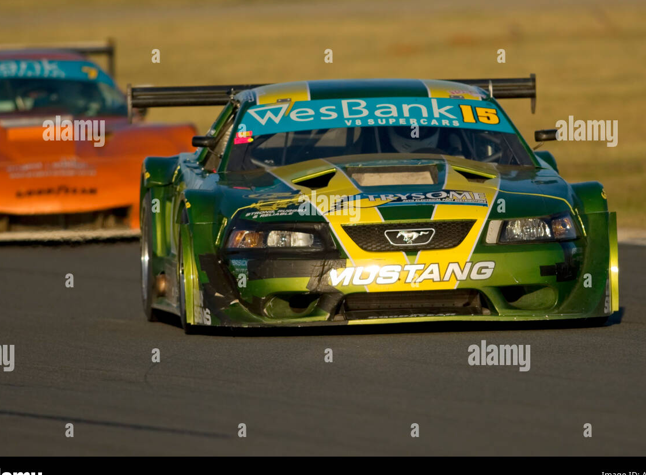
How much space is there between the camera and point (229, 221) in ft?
23.8

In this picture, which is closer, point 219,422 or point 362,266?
point 219,422

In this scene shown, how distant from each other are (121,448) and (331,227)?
6.91 feet

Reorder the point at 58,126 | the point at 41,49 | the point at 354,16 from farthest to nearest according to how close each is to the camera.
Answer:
the point at 354,16 > the point at 41,49 > the point at 58,126

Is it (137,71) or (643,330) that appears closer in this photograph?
(643,330)

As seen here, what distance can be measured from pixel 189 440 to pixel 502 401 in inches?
50.0

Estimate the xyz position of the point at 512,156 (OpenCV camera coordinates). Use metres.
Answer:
(1.02, -0.44, 8.27)

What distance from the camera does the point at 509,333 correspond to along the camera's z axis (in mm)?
7302

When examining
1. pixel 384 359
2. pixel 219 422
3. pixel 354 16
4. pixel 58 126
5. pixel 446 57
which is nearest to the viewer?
pixel 219 422

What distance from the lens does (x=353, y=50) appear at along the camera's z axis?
3169 centimetres

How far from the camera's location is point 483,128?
27.6ft

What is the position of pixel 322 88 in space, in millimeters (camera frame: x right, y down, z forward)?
(-2, -852, 8763)

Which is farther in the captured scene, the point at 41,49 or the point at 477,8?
the point at 477,8

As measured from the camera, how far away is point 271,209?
7.23 meters

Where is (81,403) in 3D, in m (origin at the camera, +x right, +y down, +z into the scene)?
(-0.96, 0.66, 6.06)

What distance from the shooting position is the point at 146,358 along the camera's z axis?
7.06m

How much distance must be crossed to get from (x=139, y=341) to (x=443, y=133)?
2.02m

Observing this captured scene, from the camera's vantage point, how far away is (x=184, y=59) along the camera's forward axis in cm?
3160

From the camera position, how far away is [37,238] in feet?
38.7

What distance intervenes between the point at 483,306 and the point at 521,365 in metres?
0.67

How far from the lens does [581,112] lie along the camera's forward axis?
21.6m

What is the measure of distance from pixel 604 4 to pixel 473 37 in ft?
23.3

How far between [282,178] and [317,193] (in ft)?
1.46
